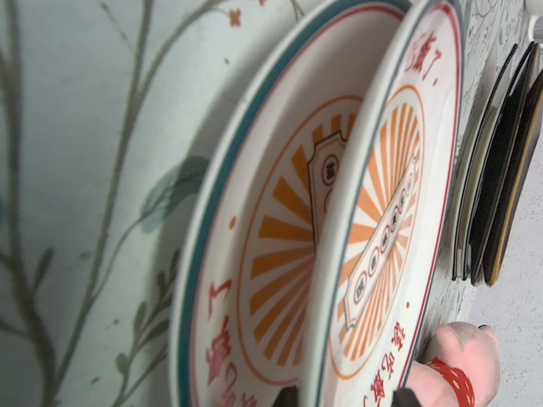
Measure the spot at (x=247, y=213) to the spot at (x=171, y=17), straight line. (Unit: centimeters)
4.4 centimeters

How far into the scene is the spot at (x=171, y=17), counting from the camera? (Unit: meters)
0.080 meters

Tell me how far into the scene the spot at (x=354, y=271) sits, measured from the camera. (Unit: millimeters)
134 millimeters

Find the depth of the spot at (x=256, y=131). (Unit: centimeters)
8.9 centimeters

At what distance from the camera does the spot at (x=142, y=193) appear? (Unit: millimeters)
84 millimeters

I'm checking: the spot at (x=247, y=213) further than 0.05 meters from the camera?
yes

